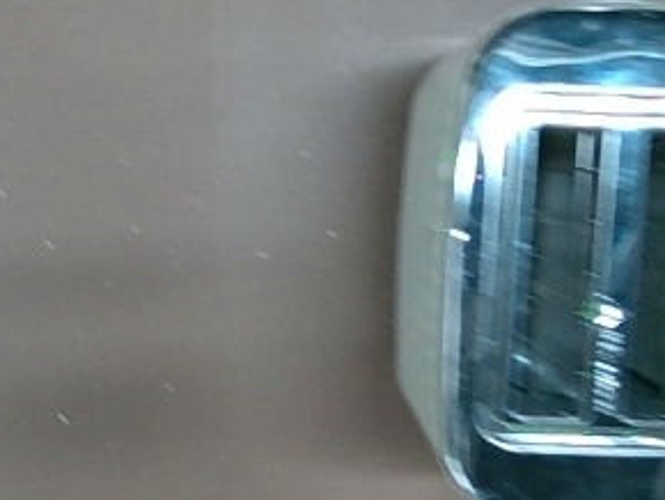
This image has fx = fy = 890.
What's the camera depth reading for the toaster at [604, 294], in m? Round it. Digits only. 0.42
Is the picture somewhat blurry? Yes, it is.
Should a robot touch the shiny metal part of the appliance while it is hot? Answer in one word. No
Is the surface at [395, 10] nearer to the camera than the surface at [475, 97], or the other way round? surface at [475, 97]
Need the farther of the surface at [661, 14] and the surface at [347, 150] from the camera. surface at [347, 150]
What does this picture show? A blurry view of a toaster with a shiny metal top and a pale side, on a plain grey-brown surface.
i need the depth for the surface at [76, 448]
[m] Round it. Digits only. 0.59
